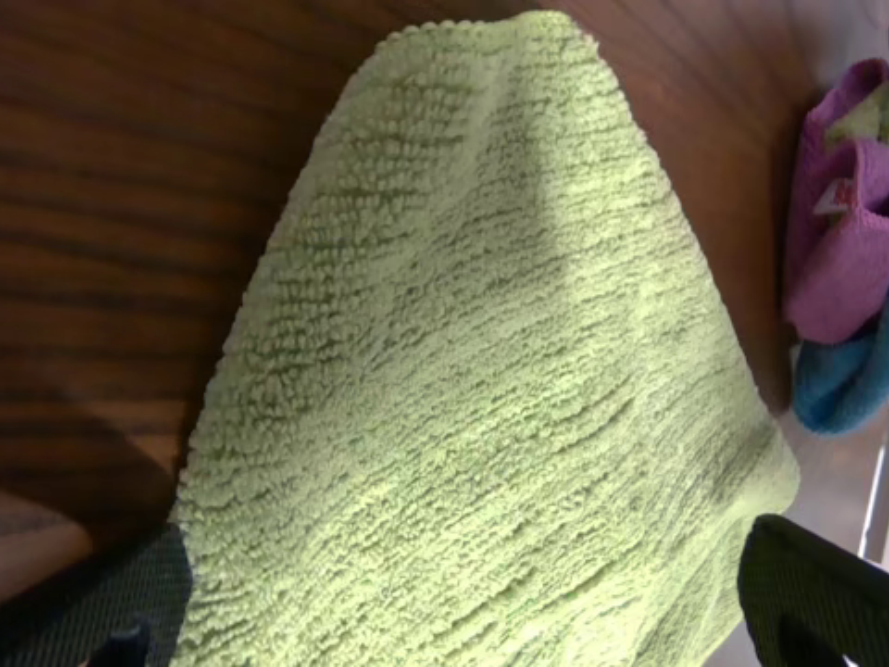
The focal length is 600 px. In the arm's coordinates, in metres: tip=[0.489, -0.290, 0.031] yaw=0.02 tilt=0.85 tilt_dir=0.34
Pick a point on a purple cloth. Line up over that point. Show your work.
Purple cloth: pixel (845, 247)
Where the gripper would land: (339, 490)
Gap right in the image ≈ 0.235 m
Gap up in the image ≈ 0.037 m
Image right, in the arm's axes = (cos(yaw), sin(yaw)) = (cos(0.02), sin(0.02)) = (1.000, 0.020)
Image up, in the arm's axes = (-sin(yaw), cos(yaw)) = (-0.020, 1.000)
Move = gap right · image right + gap up · image up = 0.235 · (1.000, 0.020) + 0.037 · (-0.020, 1.000) = (0.234, 0.042) m
Target = tip + move = (0.489, -0.290) + (0.234, 0.042) = (0.723, -0.248) m
Length of the move = √(0.234² + 0.042²) = 0.238 m
Lined up before moving (within 0.02 m)? 0.238 ≥ 0.02, so no
